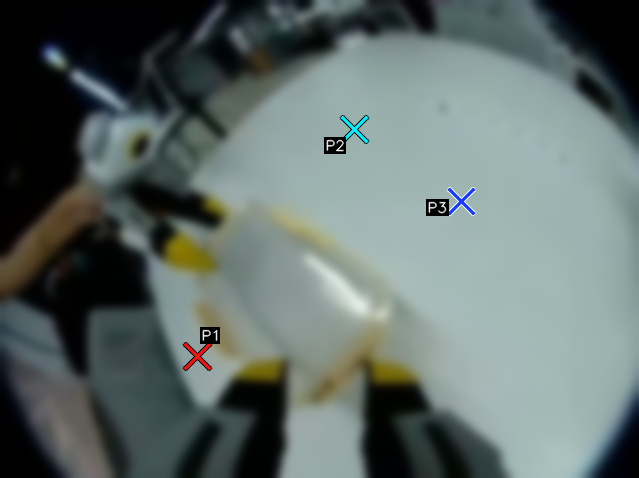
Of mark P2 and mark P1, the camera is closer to mark P1.
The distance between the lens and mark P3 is nineteen centimetres.
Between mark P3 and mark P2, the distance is twenty centimetres.
